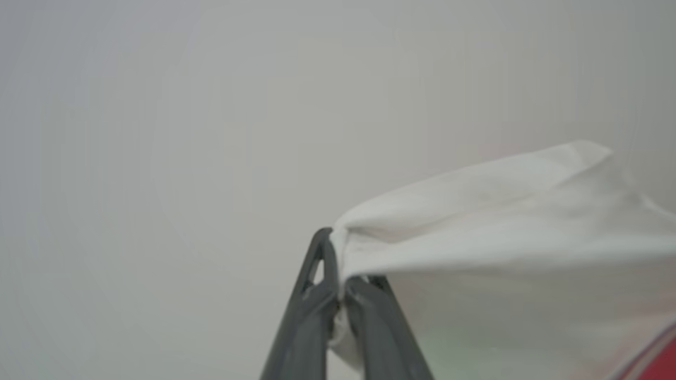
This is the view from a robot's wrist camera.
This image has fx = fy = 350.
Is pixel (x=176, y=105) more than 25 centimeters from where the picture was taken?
Yes
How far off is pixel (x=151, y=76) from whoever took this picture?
35.7 centimeters
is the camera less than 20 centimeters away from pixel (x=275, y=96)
No
